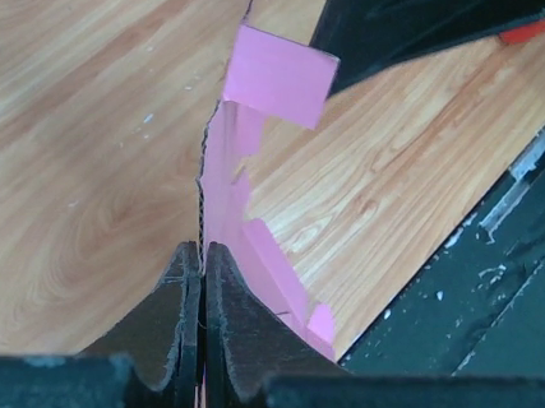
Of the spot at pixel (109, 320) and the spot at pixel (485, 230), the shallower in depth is the spot at pixel (109, 320).
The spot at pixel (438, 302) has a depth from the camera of 0.413 m.
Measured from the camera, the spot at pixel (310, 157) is 0.410 m away.
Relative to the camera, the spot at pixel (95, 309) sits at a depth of 0.344 m.
